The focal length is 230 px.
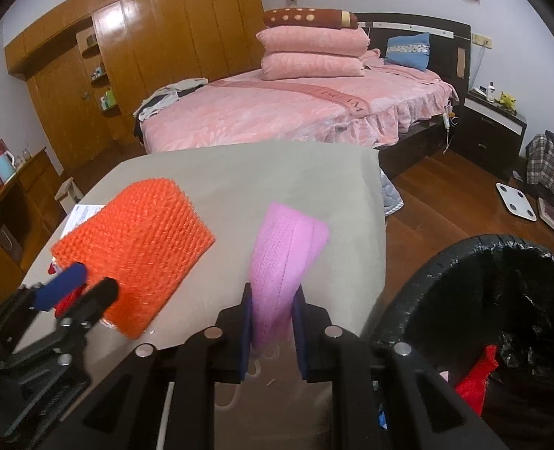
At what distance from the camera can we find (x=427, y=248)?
2.455 ft

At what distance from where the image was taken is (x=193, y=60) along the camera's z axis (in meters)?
2.317

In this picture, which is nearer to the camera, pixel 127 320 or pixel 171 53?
pixel 127 320

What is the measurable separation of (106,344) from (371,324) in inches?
9.23

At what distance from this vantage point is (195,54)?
7.457ft

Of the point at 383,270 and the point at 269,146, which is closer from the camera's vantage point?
the point at 383,270

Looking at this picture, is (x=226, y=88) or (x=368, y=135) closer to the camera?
(x=368, y=135)

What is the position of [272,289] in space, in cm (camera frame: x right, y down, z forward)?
(-0.2, 3.3, 11.5)

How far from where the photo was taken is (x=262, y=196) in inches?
10.66

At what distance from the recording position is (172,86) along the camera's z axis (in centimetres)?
142.9

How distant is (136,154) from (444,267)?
272.3 centimetres

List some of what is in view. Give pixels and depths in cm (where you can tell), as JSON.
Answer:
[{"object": "black-lined bin", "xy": [432, 274], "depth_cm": 14.4}, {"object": "pink foam-net sleeve", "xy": [284, 253]}]

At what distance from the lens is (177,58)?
218.2 cm

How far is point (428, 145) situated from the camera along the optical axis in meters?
1.093

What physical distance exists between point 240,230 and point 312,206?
81 mm

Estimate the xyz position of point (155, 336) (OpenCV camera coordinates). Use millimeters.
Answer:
(-103, 94, 157)

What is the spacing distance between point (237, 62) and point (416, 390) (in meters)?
3.604

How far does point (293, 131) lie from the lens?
2.019 feet
